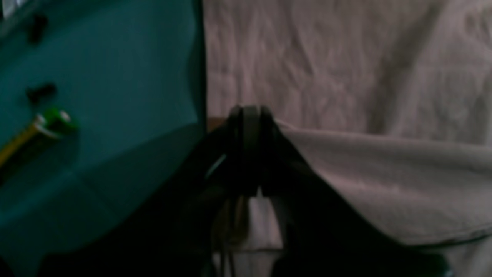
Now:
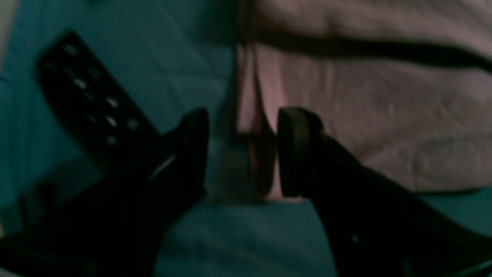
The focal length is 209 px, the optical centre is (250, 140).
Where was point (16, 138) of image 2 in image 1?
out of view
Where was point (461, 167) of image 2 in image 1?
out of view
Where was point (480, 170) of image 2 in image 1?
out of view
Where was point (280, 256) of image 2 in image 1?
out of view
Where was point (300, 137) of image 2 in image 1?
moved
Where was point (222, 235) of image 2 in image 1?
out of view
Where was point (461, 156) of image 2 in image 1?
out of view
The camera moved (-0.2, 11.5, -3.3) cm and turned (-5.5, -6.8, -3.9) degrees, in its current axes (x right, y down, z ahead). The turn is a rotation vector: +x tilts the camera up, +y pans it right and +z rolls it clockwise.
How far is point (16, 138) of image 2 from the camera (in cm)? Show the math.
In image 1: out of view, so can't triangulate
Estimated depth ≈ 15.5 cm
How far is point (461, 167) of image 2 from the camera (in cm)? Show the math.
In image 1: out of view, so can't triangulate
Estimated depth ≈ 14.7 cm
